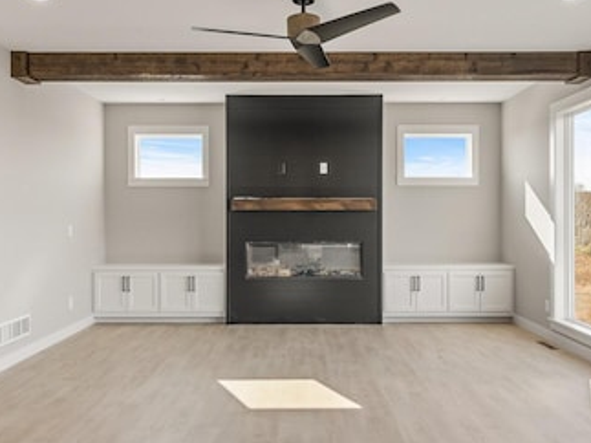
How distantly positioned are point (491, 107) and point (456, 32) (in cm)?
288

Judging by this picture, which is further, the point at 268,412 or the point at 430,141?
the point at 430,141

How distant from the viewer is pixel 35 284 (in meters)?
5.45

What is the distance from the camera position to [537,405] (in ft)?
12.4

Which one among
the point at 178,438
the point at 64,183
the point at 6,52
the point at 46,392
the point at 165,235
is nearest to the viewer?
the point at 178,438

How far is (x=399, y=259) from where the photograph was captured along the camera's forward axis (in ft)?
23.7

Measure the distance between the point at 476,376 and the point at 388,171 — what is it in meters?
3.31

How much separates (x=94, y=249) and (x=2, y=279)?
211cm

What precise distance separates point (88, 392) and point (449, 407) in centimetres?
259

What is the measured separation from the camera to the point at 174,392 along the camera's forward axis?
13.6ft

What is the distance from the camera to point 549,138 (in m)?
5.75

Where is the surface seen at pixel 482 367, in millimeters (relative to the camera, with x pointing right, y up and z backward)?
(1604, -1246, -4768)

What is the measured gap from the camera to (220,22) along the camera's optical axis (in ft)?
13.9

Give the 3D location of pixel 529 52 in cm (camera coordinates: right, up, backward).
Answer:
(210, 151, -497)

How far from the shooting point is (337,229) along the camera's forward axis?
22.5 ft

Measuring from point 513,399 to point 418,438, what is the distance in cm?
105

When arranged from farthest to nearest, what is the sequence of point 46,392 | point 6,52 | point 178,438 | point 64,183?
point 64,183
point 6,52
point 46,392
point 178,438

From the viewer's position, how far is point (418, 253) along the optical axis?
722 centimetres

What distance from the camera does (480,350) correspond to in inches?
211

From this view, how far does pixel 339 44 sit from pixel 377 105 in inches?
83.4

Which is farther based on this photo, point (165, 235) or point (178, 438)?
point (165, 235)

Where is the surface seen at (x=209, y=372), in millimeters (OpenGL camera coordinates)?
(-706, -1251, -4679)
